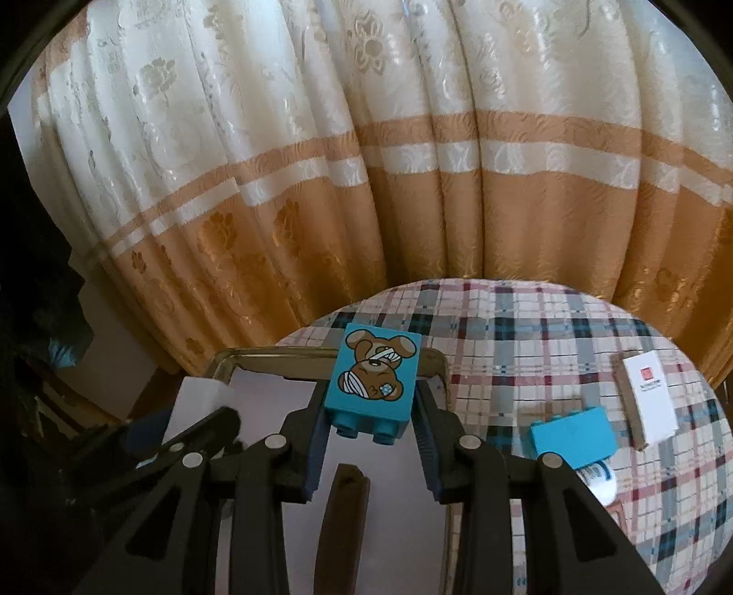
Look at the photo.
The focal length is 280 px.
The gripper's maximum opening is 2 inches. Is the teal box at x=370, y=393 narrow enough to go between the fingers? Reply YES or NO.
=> YES
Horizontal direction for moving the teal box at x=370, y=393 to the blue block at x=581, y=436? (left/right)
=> right
